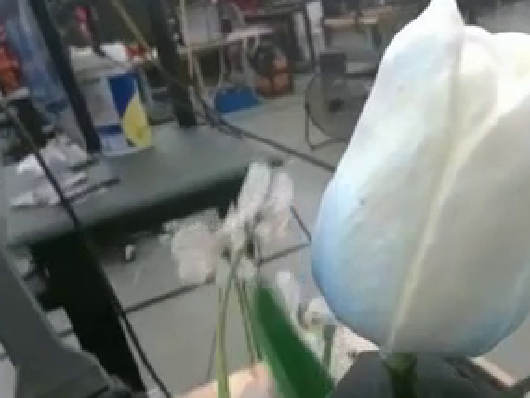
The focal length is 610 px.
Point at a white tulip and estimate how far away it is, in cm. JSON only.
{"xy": [452, 190], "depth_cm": 8.7}
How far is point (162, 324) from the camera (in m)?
2.663
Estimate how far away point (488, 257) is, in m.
0.090
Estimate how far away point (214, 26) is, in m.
5.328
